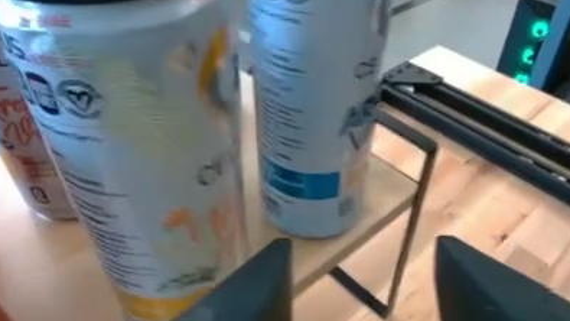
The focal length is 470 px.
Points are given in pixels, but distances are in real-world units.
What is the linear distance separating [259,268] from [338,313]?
31.9cm

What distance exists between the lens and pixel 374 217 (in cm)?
26.4

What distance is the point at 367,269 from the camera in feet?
1.365

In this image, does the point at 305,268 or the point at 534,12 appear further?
the point at 534,12

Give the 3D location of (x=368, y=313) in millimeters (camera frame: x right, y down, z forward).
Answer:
(71, 128, 382)

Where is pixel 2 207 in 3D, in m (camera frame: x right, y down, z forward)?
(-0.158, 0.027, 0.274)

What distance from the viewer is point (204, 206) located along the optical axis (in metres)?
0.175

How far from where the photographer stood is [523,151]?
52.3 cm

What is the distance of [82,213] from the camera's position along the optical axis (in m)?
0.167

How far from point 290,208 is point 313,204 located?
13 mm

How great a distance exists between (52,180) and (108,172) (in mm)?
108

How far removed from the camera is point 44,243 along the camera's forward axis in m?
0.253

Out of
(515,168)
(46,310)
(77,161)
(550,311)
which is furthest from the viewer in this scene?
(515,168)

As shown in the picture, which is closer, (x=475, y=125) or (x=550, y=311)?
(x=550, y=311)

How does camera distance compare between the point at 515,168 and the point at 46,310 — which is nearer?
the point at 46,310

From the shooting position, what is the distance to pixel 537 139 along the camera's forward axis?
1.738ft

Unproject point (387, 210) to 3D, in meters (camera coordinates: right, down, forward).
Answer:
(0.060, 0.029, 0.269)

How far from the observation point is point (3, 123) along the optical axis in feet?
0.711

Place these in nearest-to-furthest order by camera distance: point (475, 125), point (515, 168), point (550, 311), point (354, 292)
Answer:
point (550, 311) < point (354, 292) < point (515, 168) < point (475, 125)

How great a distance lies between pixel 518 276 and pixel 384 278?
344mm

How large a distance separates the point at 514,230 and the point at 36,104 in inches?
17.34

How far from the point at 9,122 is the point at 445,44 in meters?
2.692

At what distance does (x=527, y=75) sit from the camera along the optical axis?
1.872 meters
